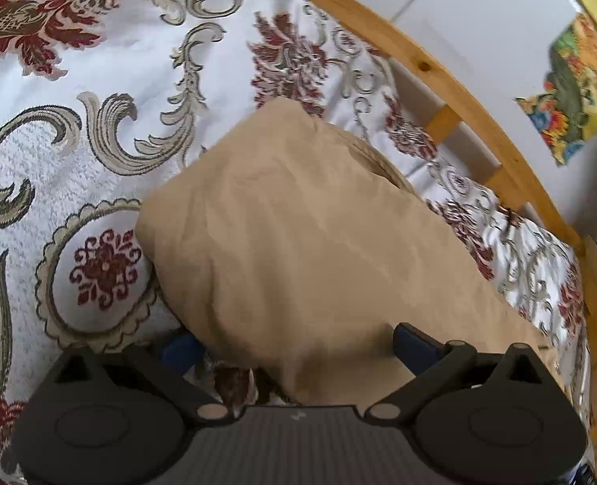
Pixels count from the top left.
How far is the flowered bedspread at column 78, row 111 from where the picture was taken, in inches? Format: JSON
Answer: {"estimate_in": 4.7}
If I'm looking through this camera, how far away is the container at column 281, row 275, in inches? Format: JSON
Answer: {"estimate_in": null}
Find the wooden rail and give the pixel. Format: JSON
Answer: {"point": [447, 83]}
